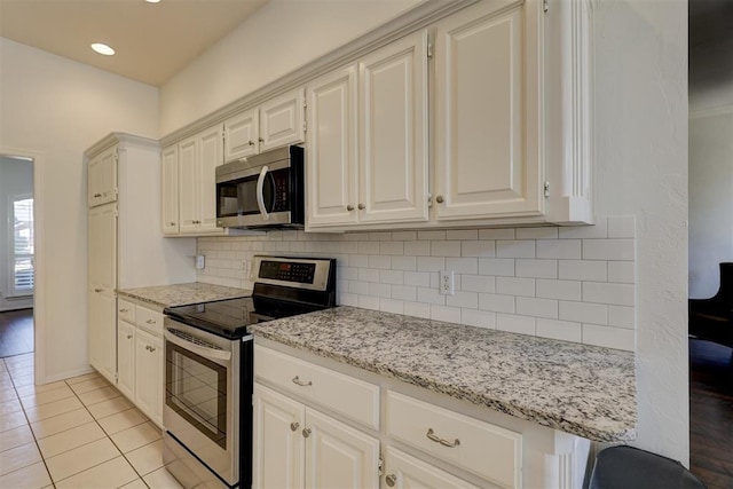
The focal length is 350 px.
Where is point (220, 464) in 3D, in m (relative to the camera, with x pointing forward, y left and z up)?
(1.62, 0.68, -1.03)

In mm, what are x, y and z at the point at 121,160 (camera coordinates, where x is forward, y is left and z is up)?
(2904, 2048, 700)

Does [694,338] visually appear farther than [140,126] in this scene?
No

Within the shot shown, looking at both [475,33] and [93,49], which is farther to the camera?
[93,49]

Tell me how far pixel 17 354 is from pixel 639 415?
5756mm

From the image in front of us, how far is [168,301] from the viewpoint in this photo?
2.29 m

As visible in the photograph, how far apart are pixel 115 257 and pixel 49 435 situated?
52.4 inches

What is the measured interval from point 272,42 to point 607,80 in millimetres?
2205

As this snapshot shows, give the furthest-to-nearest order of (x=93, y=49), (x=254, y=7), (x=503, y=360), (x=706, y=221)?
(x=93, y=49) → (x=254, y=7) → (x=706, y=221) → (x=503, y=360)

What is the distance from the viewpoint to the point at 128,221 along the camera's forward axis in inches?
116

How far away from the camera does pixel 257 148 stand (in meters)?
2.16

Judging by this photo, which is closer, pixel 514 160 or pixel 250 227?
pixel 514 160

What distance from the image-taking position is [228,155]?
239cm

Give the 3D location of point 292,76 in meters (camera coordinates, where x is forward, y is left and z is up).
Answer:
(1.88, 0.40, 0.91)

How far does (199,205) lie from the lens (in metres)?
2.68

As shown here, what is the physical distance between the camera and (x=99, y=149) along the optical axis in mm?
3197

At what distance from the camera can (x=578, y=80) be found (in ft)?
3.84

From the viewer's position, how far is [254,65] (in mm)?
2689

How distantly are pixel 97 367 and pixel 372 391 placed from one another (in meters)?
3.37

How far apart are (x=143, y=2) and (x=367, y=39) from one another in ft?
6.81

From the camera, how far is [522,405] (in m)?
0.83

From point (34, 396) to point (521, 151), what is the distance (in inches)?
162

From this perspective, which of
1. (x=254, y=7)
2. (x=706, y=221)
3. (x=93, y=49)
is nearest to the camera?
(x=706, y=221)
